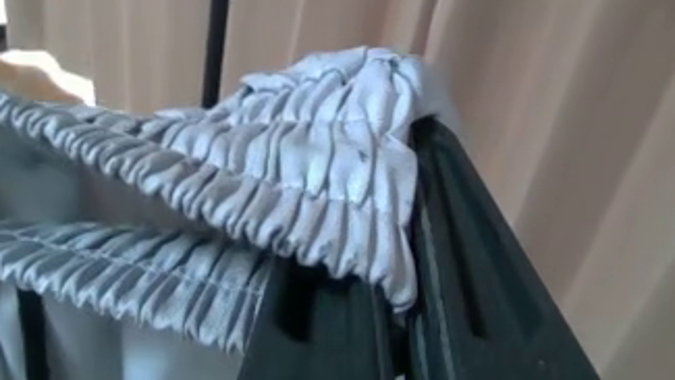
**Question:** So how far away from us is the surface at (192, 69) in this picture? Use meters.
**Answer:** approx. 1.16 m

**Question:** Which has the lower depth value, the surface at (551, 121) or the surface at (279, 44)?
**Answer:** the surface at (551, 121)

**Question:** What's the camera's distance to the surface at (63, 38)? Use meters.
**Answer:** approx. 1.33 m

**Question:** depth of the surface at (462, 75)
Use meters.
**Answer:** approx. 0.81 m

**Question:** Please tell me the depth of the surface at (638, 351) as seen from the camera. Use meters.
**Answer:** approx. 0.86 m

**Question:** Checking: how far is the surface at (653, 347) from my camera right now? Use meters.
**Answer:** approx. 0.84 m

